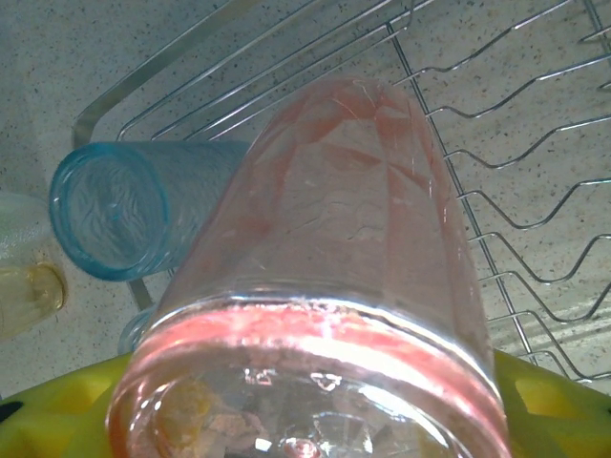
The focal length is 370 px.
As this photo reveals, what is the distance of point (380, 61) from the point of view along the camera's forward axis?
0.928 ft

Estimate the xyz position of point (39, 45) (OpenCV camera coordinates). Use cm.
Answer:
(-26.4, -18.2, 36.5)

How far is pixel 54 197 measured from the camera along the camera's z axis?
0.175 m

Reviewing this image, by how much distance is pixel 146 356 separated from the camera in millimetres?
61

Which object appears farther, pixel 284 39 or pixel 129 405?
pixel 284 39

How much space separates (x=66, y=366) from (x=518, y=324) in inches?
18.04

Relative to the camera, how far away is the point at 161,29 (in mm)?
328

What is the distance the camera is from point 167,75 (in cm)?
33.2

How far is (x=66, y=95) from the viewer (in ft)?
1.196

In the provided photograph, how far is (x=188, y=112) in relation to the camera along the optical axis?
0.331 metres

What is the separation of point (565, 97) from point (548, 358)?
19.1 centimetres

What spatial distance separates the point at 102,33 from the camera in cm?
34.4

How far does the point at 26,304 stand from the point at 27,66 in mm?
239

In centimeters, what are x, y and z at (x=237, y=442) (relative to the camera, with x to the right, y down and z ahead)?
(-1.1, 3.4, 5.8)

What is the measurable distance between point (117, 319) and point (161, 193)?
0.282m

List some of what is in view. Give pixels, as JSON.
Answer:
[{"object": "pink cup", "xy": [353, 219]}]

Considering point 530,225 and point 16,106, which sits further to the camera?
point 16,106

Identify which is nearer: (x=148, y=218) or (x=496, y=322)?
(x=148, y=218)
